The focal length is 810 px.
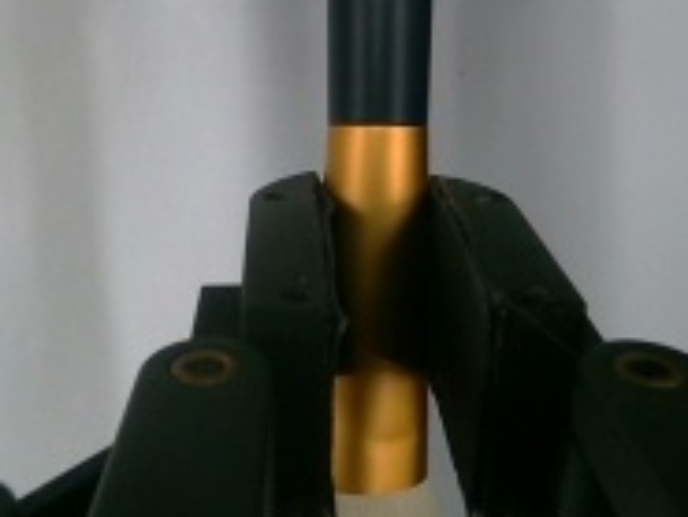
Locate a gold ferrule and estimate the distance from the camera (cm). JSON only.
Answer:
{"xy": [381, 187], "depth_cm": 8.7}

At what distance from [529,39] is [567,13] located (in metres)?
0.011

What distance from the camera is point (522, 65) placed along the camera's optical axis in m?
0.191

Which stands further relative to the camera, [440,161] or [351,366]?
[440,161]

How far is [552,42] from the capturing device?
192 mm

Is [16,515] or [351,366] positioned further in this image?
[351,366]

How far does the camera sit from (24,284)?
0.176 metres

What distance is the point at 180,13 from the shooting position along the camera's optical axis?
17.3 cm

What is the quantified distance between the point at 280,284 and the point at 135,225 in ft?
0.371

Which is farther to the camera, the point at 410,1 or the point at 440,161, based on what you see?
the point at 440,161

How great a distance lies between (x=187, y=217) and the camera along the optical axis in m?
0.181

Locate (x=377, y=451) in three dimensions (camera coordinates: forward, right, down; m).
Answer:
(0.092, 0.004, 0.022)

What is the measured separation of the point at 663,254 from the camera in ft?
0.680

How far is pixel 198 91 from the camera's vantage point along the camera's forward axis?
17.7 centimetres

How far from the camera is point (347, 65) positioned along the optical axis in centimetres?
8.6

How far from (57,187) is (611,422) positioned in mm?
140

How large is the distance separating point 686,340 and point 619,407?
161mm

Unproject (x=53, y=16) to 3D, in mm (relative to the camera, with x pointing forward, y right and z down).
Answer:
(168, -62, -52)
